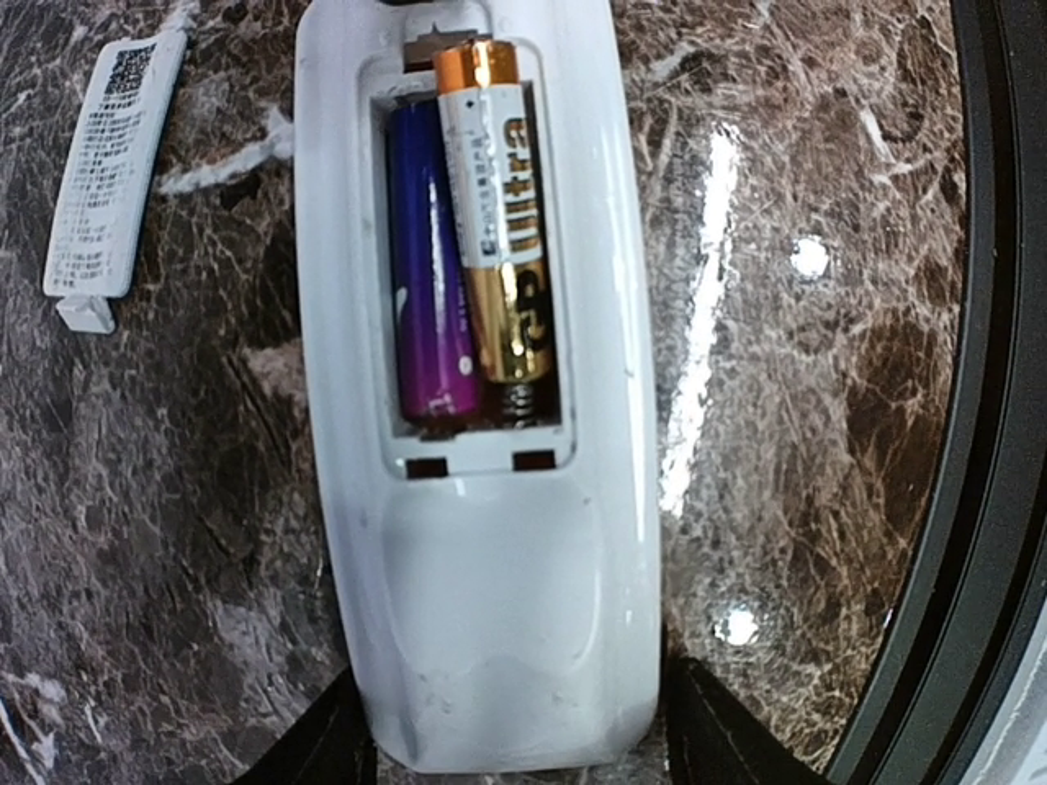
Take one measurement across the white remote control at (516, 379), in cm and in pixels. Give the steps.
Physical size ≈ 4.6 cm
Endpoints: (308, 393), (651, 371)
Size in pixels = √((651 − 308)² + (393 − 371)²) = 344 px
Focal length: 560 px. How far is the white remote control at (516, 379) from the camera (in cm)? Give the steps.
Depth = focal length × physical size / size in pixels = 560 × 4.6 / 344 = 7.5 cm
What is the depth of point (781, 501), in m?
0.091
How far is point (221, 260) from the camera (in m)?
0.088
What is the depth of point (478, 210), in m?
0.066
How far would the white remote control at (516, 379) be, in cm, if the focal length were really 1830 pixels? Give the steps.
Depth = focal length × physical size / size in pixels = 1830 × 4.6 / 344 = 24.5 cm
